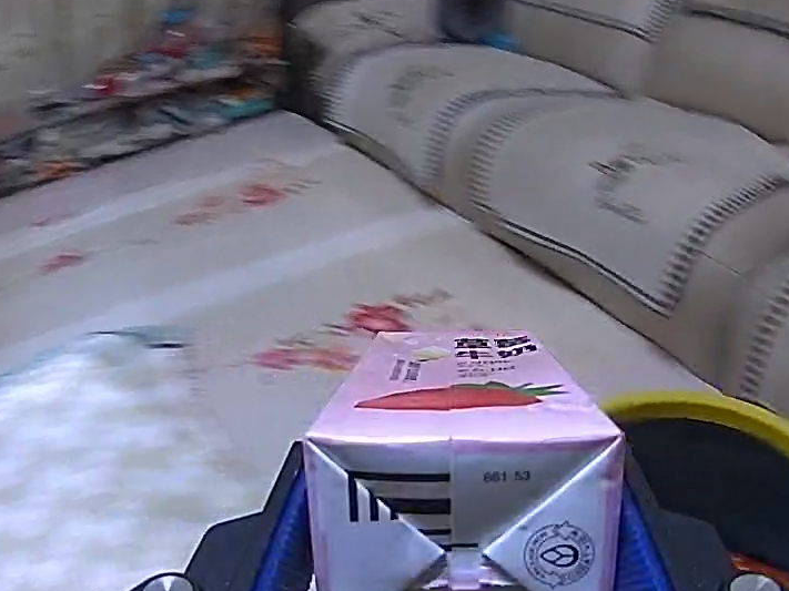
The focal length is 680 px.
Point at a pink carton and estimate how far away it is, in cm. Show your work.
Location: (465, 475)
Edge pixels: (307, 492), (620, 492)
Size in the image = 620 − 307 = 313 px
True size ≈ 4.4 cm
Distance = focal length × true size / size in the image = 680 × 4.4 / 313 = 9.6 cm
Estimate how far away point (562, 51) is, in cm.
192.6
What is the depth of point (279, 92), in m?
2.415
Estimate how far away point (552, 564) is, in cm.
9.0
